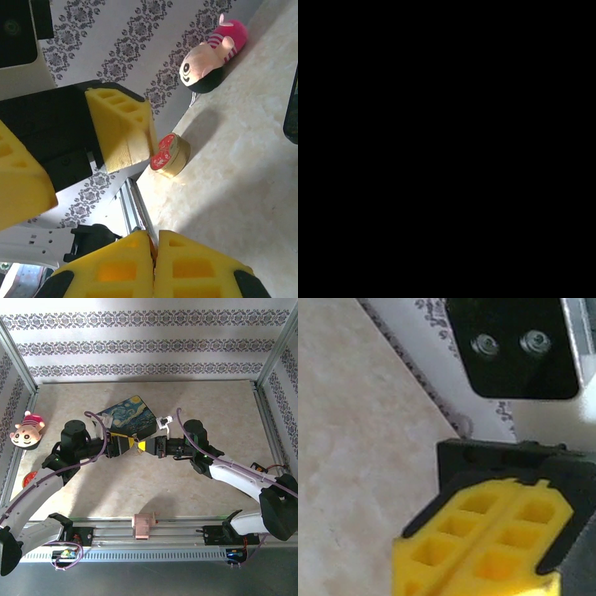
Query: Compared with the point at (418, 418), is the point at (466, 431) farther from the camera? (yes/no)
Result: Yes.
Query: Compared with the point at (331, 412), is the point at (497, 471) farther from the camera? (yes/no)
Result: No.
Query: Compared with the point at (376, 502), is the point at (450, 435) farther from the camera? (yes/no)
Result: Yes.
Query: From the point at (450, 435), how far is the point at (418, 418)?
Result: 0.059 metres.
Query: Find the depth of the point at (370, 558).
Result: 0.472 metres.
